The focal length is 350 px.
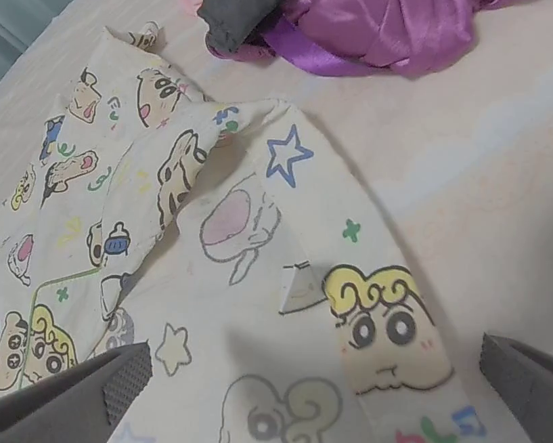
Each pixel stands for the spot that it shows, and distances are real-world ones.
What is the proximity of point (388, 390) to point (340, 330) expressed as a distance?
2.3 centimetres

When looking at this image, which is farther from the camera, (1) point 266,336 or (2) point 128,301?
(2) point 128,301

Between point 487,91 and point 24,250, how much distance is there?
30.6 cm

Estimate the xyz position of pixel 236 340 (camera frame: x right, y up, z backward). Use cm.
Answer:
(-1.4, -4.1, -12.1)

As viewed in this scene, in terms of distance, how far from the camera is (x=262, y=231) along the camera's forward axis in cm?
13.3

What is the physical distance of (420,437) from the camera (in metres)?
0.080

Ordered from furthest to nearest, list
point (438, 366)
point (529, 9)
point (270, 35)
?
1. point (270, 35)
2. point (529, 9)
3. point (438, 366)

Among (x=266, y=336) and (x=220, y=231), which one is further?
(x=220, y=231)

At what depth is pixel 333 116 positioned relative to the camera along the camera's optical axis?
5.74 inches

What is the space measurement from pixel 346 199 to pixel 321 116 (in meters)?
0.052

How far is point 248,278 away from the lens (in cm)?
12.9

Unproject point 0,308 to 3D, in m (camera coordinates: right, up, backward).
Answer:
(-0.208, -0.071, -0.228)

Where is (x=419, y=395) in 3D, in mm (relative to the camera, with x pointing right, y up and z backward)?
(37, -47, -85)

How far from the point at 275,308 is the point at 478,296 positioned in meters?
0.064

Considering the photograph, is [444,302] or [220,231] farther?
[220,231]

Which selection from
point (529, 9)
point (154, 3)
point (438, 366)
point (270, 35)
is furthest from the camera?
point (154, 3)

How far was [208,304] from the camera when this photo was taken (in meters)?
0.135

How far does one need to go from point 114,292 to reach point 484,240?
15.8 centimetres

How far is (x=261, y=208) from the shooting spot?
0.446 feet

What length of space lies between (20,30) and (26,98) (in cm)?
104.7

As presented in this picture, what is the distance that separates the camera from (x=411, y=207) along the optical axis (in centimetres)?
11.2

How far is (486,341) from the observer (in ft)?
0.274

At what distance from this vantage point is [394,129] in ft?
0.419
